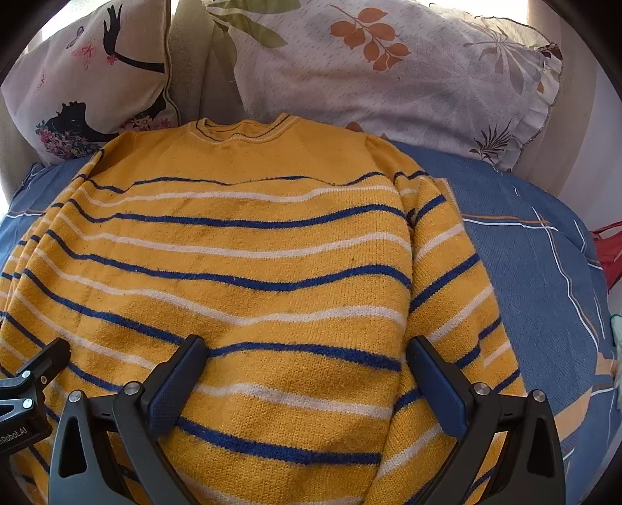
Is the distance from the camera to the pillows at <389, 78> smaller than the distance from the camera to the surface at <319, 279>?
no
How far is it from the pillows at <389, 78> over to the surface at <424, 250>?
Approximately 21.5 cm.
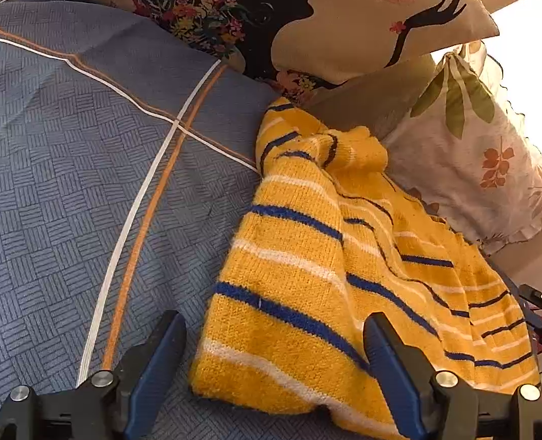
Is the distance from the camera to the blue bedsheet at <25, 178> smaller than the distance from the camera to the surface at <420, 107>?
yes
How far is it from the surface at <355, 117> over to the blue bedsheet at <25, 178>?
Approximately 40.0 cm.
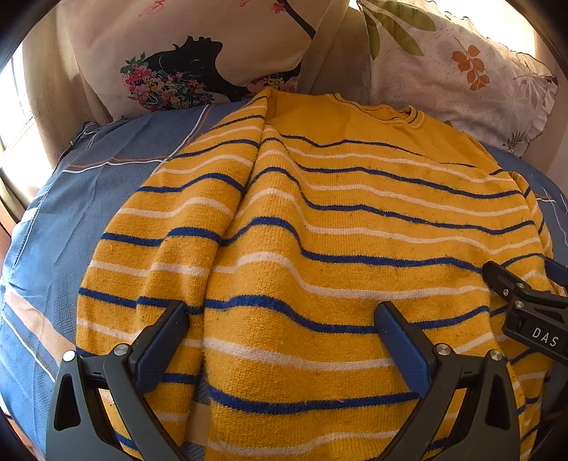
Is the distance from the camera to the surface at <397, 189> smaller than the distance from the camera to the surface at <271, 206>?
no
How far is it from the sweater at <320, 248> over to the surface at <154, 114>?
Approximately 30.7 cm.
